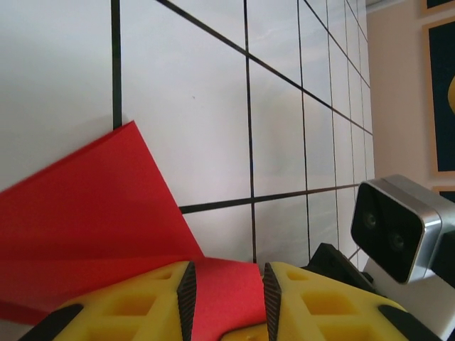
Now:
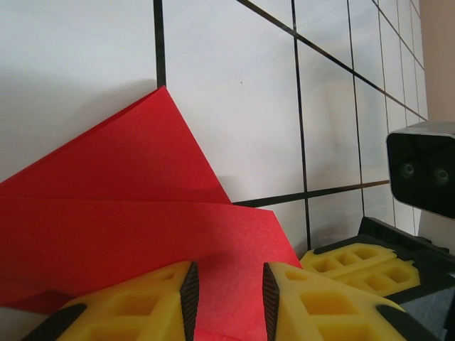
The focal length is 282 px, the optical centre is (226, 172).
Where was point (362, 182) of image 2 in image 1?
[307, 188]
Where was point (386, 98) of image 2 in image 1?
[333, 113]
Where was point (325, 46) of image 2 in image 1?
[276, 65]
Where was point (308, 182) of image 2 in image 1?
[255, 189]
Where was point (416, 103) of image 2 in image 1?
[361, 118]
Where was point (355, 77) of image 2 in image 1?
[303, 93]
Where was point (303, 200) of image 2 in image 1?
[249, 205]
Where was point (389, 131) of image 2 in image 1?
[335, 142]
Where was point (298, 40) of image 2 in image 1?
[250, 60]
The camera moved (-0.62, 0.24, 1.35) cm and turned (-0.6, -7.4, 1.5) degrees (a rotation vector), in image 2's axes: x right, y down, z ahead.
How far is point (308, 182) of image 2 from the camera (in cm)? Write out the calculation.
Match in image 1: (255, 189)
Lens distortion: small
Without the rotation = (255, 189) rotated by (0.6, 7.4, -1.5) degrees = (293, 185)
Shift in x = 293 - 308 = -15 px
Pixels from centre = 293 - 226 = 67 px
Depth = (focal length · move right - pixels from centre · move ahead) / shift = (282 · (-0.62) - 67 · 1.35) / (-15) = (-174.84 - 90.45) / (-15) = -265.29 / (-15) = 17.7 cm
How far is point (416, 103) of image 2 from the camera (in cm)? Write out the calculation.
Match in image 1: (361, 118)
Lens distortion: small
Without the rotation = (361, 118) rotated by (0.6, 7.4, -1.5) degrees = (408, 106)
Shift in x = 408 - 416 = -8 px, too small to triangulate
Depth by eye ≈ 45.3 cm
